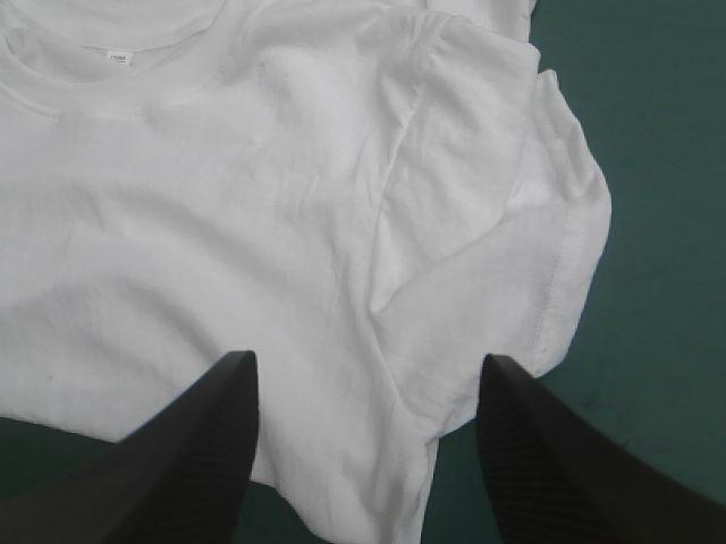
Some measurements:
Operator: How distant is the surface at (x=444, y=282) from the surface at (x=352, y=313)? Tell me briefly.
Robot: The distance from the surface at (x=352, y=313) to the surface at (x=444, y=282) is 1.9 in.
Operator: In this picture, how far from the camera is the surface at (x=171, y=226)? Tell me briefly.
Robot: The distance from the camera to the surface at (x=171, y=226) is 11.7 in.
Operator: Camera distance of the surface at (x=22, y=159)? Tell me briefly.
Robot: Along the camera's viewing axis, the surface at (x=22, y=159) is 12.8 in out.
Operator: Distance of the surface at (x=444, y=282) from the lens? Tell me briefly.
Robot: Looking through the camera, the surface at (x=444, y=282) is about 10.6 in away.
Operator: What's the range from the camera to the surface at (x=466, y=268)? Tell me briefly.
Robot: The surface at (x=466, y=268) sits 10.6 in from the camera.
